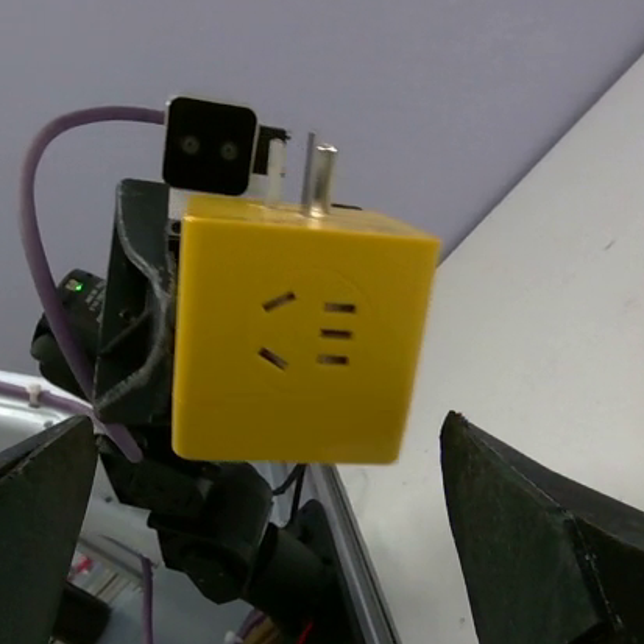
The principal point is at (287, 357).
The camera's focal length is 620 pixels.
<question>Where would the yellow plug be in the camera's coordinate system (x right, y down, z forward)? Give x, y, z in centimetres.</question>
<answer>[0.4, -1.1, 14.0]</answer>
